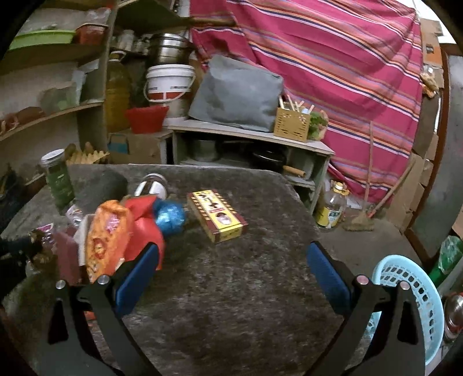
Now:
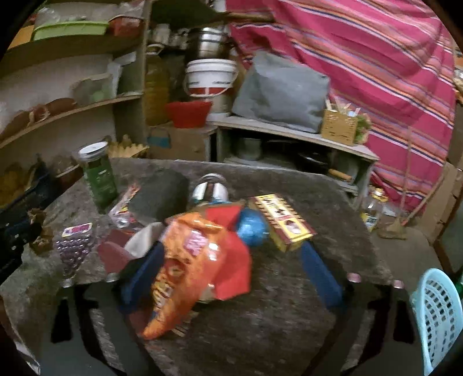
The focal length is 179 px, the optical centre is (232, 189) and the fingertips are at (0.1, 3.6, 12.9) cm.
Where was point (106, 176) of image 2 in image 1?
[64, 180]
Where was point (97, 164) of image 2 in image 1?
[56, 169]
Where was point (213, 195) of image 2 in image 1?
[150, 191]
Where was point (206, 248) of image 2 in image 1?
[119, 227]
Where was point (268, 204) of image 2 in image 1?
[204, 198]
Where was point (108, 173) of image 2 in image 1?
[66, 177]
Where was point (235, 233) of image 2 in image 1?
[152, 220]
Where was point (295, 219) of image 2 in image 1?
[228, 212]
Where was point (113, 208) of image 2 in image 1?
[70, 208]
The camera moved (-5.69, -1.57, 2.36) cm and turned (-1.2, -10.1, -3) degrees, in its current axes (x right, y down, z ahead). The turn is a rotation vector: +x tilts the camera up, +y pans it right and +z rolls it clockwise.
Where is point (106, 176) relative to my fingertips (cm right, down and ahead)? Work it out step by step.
Match in image 1: (64, 180)
Lens distortion: too large to triangulate
Depth ≈ 26.1 cm
Right of the camera ≈ -22.4 cm
Down from the camera ≈ -2.4 cm
Offset = (right, down, depth) − fingertips = (-22.4, -2.4, 26.1) − (0.1, 3.6, 12.9) = (-22.5, -6.0, 13.2) cm
If I closed now, would that point be between the fingertips? no
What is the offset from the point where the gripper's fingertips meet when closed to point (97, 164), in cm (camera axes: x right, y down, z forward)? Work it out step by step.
Match in image 1: (56, 169)
Lens distortion: too large to triangulate
Depth ≈ 23.8 cm
Right of the camera ≈ -23.0 cm
Down from the camera ≈ -4.3 cm
Offset = (right, down, depth) − fingertips = (-23.0, -4.3, 23.8) − (0.1, 3.6, 12.9) = (-23.1, -7.9, 10.9) cm
If I closed now, would that point be between the fingertips? no
